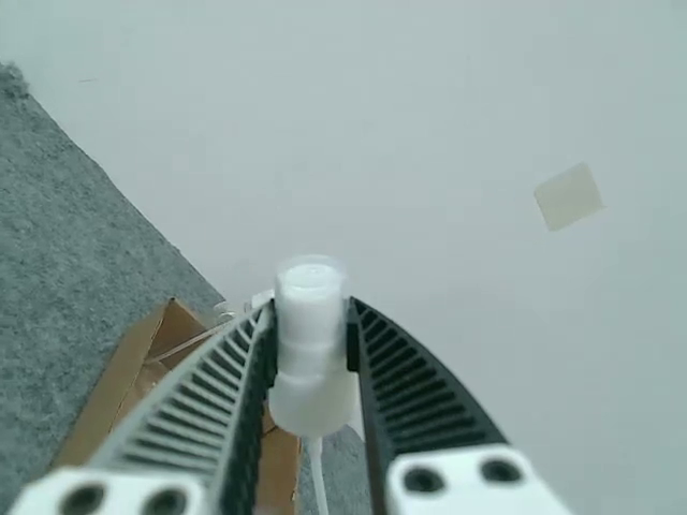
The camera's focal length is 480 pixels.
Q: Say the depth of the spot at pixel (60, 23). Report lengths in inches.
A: 18.7 in
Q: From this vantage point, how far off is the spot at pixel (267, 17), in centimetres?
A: 48.4 cm
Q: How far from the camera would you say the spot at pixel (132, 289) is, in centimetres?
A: 45.7 cm
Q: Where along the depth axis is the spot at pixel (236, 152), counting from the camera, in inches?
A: 20.8 in
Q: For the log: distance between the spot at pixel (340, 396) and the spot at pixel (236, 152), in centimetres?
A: 43.5 cm
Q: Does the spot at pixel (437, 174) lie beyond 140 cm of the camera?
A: no
